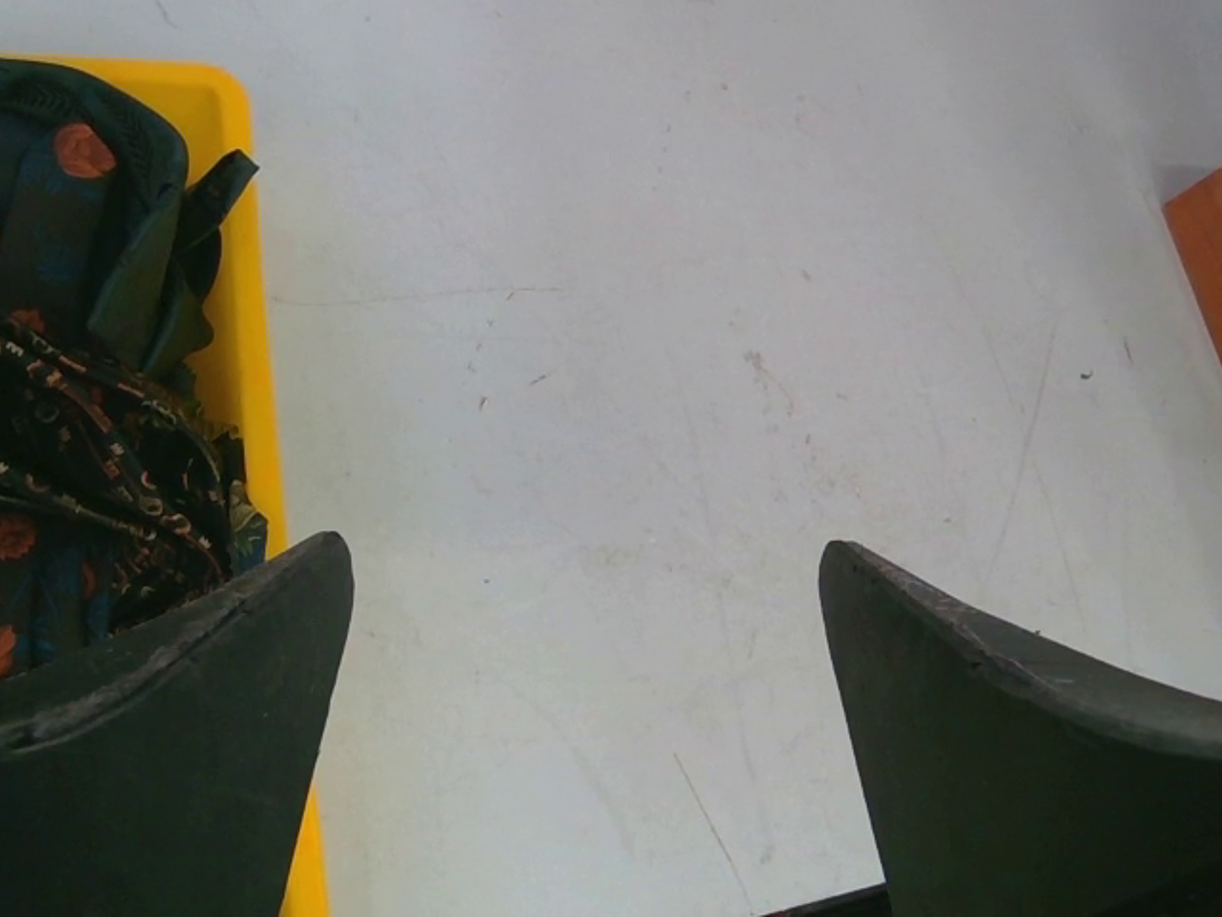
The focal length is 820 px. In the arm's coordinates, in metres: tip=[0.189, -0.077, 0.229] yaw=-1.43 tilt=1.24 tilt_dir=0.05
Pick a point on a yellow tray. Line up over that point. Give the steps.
Yellow tray: at (195, 94)
Going straight down, the gripper lands at: (444, 670)
Error right in the image ≈ -0.124 m
Error up in the image ≈ 0.222 m
Image right, in the arm's axes = (cos(yaw), sin(yaw)) = (cos(-1.43), sin(-1.43)) = (0.140, -0.990)
Image up, in the arm's axes = (-sin(yaw), cos(yaw)) = (0.990, 0.140)
Move = error right * image right + error up * image up = -0.124 * (0.140, -0.990) + 0.222 * (0.990, 0.140) = (0.202, 0.154) m
New position = tip + move = (0.189, -0.077) + (0.202, 0.154) = (0.391, 0.077) m
Length of the move = sqrt(0.202^2 + 0.154^2) = 0.254 m
Lined up before the move (within 0.02 m)? 0.254 >= 0.02, so no
